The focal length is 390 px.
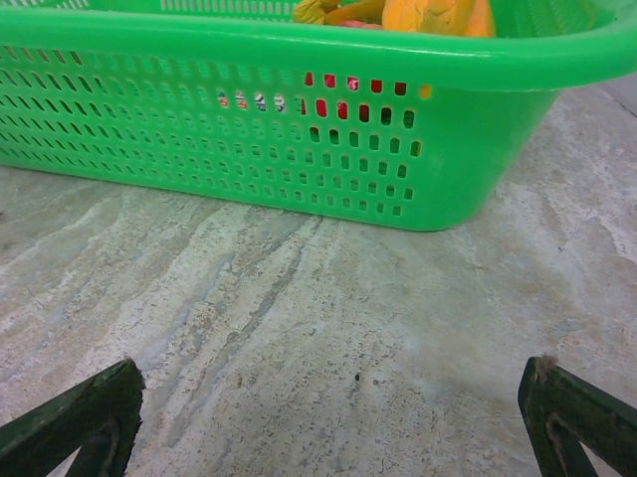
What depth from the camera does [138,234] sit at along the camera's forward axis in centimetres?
18.8

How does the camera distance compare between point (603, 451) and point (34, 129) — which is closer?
point (603, 451)

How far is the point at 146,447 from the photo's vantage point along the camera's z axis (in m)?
0.122

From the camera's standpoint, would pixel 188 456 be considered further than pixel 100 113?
No

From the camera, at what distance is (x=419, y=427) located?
0.124 meters

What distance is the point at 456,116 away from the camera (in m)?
0.120

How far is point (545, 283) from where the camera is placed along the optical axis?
161 millimetres

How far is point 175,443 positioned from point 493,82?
13.8 centimetres

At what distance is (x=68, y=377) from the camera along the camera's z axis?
13.9cm

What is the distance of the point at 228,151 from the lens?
0.160 metres

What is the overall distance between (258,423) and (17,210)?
0.177 meters

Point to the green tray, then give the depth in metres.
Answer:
(299, 60), 0.102 metres

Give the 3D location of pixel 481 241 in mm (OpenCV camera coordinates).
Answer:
(73, 1, 178)

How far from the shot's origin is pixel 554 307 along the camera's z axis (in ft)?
0.501

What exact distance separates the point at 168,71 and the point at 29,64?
0.195 ft

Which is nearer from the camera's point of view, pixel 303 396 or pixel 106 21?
pixel 106 21

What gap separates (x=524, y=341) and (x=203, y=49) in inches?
5.73

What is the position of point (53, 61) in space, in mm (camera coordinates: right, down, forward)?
(-98, -65, 140)
